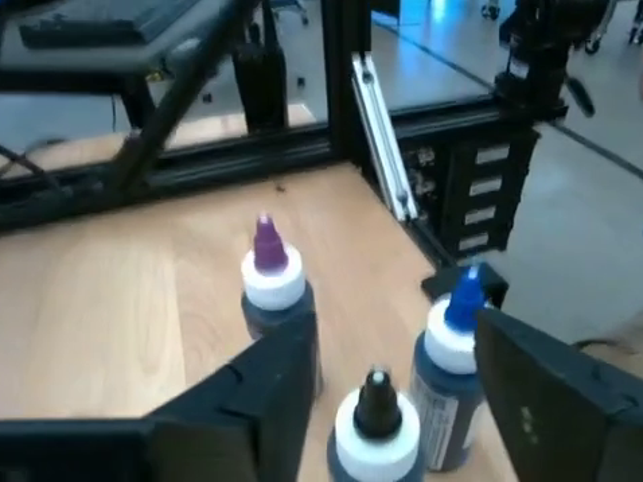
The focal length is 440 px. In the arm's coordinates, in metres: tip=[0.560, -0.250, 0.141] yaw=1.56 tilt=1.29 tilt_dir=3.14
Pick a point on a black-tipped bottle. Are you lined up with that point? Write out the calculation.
Black-tipped bottle: pixel (374, 418)
Going straight down, the gripper lands at: (388, 377)
Offset right in the image ≈ -0.004 m
Offset up in the image ≈ -0.005 m
Image right, in the arm's axes = (cos(yaw), sin(yaw)) = (cos(1.56), sin(1.56)) = (0.011, 1.000)
Image up, in the arm's axes = (-sin(yaw), cos(yaw)) = (-1.000, 0.011)
Move = offset right · image right + offset up · image up = -0.004 · (0.011, 1.000) + (-0.005) · (-1.000, 0.011) = (0.005, -0.004) m
New position = tip + move = (0.560, -0.250) + (0.005, -0.004) = (0.565, -0.254) m
Distance to move = √(0.005² + (-0.004)²) = 0.006 m
Lined up (within 0.02 m)? 0.006 < 0.02, so yes
